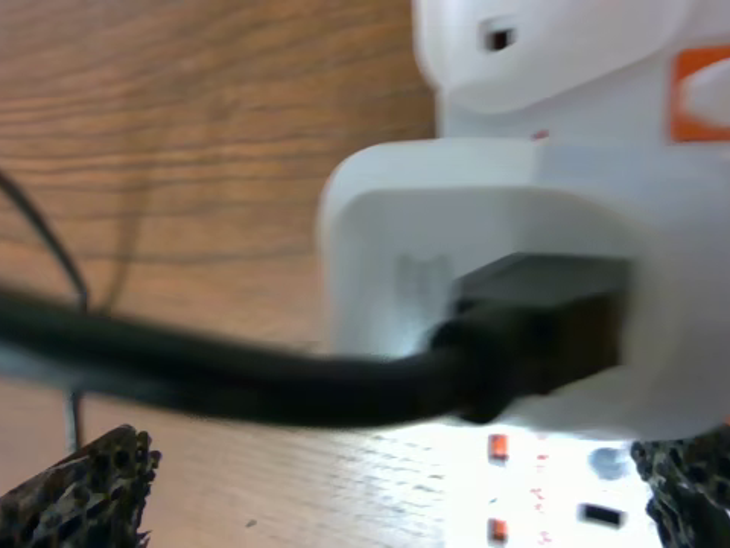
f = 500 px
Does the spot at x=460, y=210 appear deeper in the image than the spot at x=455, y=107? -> No
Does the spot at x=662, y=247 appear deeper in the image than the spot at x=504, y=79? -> No
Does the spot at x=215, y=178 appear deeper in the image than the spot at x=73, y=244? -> No
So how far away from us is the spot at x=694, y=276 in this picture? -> 2.4 inches
